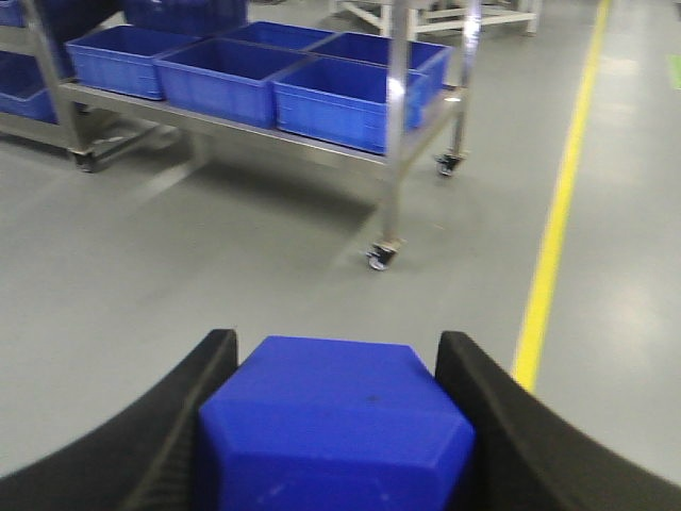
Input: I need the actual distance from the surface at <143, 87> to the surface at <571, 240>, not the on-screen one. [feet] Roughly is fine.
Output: 5 ft
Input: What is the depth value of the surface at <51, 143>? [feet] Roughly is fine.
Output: 7 ft
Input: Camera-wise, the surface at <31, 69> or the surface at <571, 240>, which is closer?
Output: the surface at <571, 240>
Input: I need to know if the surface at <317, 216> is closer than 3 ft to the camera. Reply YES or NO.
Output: NO
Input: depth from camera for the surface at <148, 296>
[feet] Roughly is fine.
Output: 5 ft
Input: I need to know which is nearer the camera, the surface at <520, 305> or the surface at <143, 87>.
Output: the surface at <520, 305>
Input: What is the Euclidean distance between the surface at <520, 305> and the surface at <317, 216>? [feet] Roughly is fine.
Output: 3 ft
